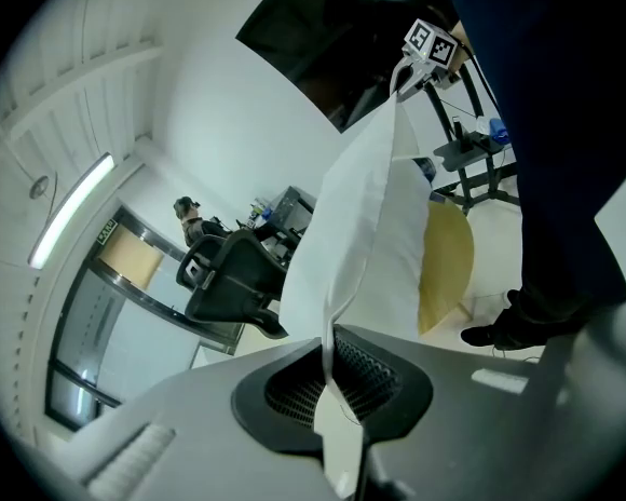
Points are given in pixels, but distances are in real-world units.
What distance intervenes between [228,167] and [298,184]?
83.5 centimetres

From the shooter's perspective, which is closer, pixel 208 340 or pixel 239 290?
pixel 239 290

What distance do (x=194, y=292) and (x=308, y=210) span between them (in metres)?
1.362

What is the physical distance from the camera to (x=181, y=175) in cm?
173.6

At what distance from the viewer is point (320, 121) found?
1.003 metres

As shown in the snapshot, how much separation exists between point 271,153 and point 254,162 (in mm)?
237

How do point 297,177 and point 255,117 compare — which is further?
point 297,177

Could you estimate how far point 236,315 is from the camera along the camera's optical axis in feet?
2.666

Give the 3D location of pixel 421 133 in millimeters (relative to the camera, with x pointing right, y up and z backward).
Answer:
(723, 803, -825)

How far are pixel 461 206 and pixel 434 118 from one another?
64.7cm

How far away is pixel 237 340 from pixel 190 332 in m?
0.757

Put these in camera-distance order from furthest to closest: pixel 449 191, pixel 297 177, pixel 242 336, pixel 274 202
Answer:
pixel 242 336 → pixel 274 202 → pixel 297 177 → pixel 449 191

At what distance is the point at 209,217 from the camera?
1.980 meters

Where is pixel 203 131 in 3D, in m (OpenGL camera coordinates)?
(-1.122, 1.188, -1.263)

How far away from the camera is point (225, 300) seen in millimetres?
734

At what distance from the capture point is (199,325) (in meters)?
2.063

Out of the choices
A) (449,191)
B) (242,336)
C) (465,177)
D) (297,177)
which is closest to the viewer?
(465,177)

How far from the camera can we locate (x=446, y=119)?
514 millimetres

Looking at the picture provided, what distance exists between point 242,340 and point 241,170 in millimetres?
2408

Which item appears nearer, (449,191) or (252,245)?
(252,245)

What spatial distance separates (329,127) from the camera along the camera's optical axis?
1.025 m

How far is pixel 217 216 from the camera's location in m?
2.038

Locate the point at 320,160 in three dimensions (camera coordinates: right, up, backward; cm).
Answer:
(5.1, 76.0, -126.9)
